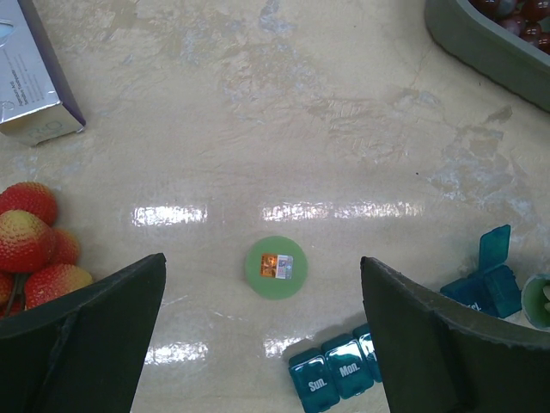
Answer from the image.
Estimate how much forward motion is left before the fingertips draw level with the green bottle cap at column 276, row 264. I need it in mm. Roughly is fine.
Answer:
60 millimetres in the pointing direction.
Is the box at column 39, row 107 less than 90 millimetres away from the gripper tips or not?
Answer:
no
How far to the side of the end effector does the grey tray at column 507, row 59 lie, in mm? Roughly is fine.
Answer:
200 millimetres to the right to line up with the grey tray.
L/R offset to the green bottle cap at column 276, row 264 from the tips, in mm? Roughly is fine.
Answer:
Probably 5 millimetres to the right.
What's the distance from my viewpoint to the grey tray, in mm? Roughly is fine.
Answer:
About 278 millimetres from the camera.
